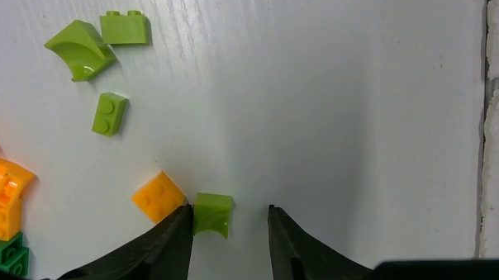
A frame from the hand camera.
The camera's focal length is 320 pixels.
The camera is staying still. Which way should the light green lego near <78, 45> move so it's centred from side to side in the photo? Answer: right
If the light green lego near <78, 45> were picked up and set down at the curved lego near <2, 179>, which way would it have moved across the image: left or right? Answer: left
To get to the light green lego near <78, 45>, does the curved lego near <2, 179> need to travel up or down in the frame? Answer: up
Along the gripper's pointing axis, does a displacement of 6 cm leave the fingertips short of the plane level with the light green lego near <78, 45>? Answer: no
